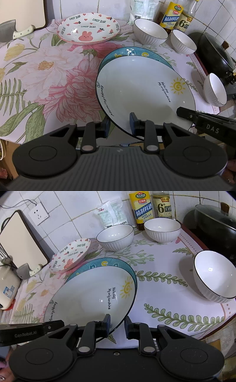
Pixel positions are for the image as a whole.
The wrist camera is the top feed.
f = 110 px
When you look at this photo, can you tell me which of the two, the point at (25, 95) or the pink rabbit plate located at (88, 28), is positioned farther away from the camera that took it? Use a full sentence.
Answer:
Between the point at (25, 95) and the pink rabbit plate located at (88, 28), the more distant from the lens is the pink rabbit plate located at (88, 28).
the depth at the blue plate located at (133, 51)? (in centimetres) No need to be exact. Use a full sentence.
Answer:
The blue plate located at (133, 51) lies at roughly 27 centimetres from the camera.
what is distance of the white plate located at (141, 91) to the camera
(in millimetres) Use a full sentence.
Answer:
The z-distance from the camera to the white plate located at (141, 91) is 217 millimetres.
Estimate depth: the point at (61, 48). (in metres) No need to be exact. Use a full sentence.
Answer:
Seen from the camera, the point at (61, 48) lies at a depth of 0.27 metres.
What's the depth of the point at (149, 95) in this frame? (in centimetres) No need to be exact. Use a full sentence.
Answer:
From where the picture was taken, the point at (149, 95) is about 22 centimetres away.
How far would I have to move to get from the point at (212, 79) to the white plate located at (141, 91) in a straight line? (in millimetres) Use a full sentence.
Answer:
Measured point to point, the point at (212, 79) and the white plate located at (141, 91) are 304 millimetres apart.
